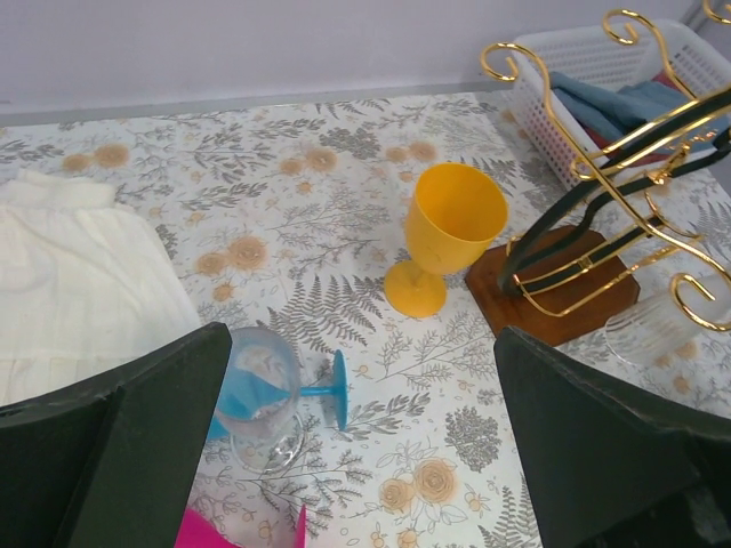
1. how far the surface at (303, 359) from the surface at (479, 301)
Best guess: 213 millimeters.
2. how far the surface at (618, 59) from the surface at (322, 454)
Best guess: 758 millimeters.
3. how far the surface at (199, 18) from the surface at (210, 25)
Best guess: 15 millimeters.
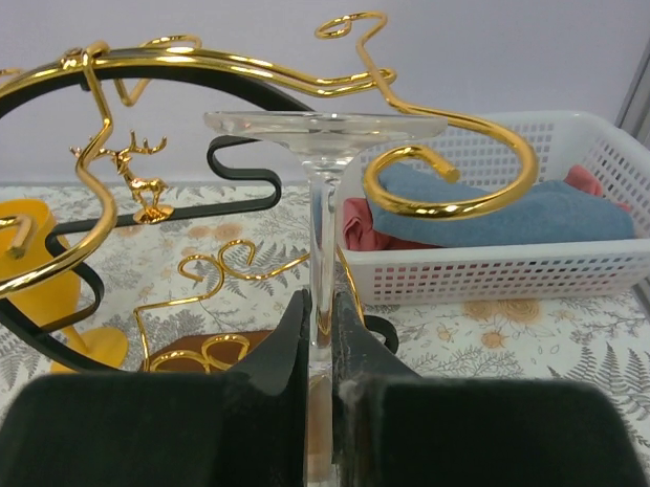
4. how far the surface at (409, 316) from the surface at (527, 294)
Best guess: 121 millimeters.
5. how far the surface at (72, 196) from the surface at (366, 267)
Best guess: 548 millimeters.
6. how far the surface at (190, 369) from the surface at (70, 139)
Best guess: 500 millimeters.
